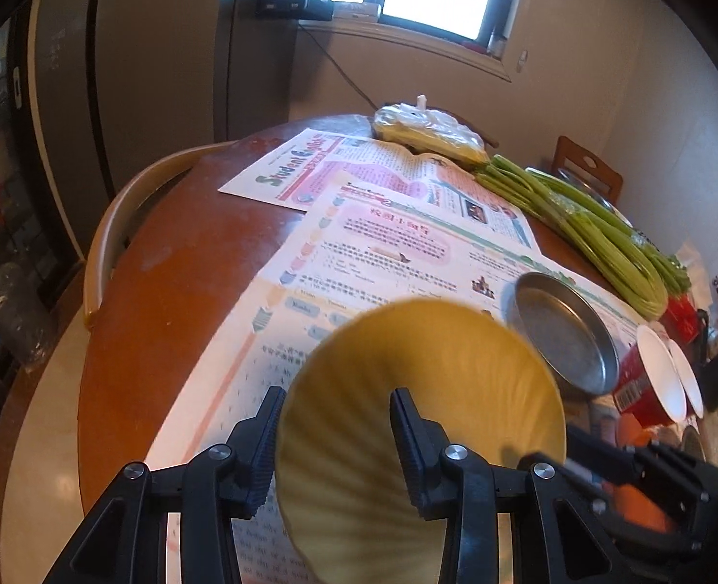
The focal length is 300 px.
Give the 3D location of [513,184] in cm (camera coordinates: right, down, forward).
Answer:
(24.8, -17.7, 41.5)

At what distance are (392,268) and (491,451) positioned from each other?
0.511ft

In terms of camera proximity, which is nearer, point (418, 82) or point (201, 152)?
point (201, 152)

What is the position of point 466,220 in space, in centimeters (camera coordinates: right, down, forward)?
(12.6, -8.5, 32.8)

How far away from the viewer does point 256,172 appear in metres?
0.315

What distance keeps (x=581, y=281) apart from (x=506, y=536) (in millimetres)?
340

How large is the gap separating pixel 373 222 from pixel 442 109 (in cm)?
116.0

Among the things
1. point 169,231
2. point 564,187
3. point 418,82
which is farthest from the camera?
point 418,82

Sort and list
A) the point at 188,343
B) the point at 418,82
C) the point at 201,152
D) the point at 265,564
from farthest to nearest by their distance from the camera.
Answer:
the point at 418,82 → the point at 201,152 → the point at 188,343 → the point at 265,564

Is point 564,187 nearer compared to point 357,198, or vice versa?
point 357,198

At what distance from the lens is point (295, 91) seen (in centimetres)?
108.3

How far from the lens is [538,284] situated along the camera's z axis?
26.3 cm

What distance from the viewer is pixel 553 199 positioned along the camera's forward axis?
1.244 ft

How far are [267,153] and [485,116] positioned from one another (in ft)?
3.833

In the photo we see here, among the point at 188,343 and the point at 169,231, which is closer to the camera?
the point at 188,343

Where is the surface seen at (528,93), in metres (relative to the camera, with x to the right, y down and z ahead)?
(0.763, -0.902, 0.964)

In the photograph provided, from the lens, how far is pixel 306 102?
3.701ft

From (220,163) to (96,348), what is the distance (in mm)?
272

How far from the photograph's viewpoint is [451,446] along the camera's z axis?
0.252 ft

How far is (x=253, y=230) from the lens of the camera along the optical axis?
0.241 m

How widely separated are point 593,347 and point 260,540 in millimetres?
321

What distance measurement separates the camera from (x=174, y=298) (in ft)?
0.582

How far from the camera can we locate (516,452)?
12.9 centimetres
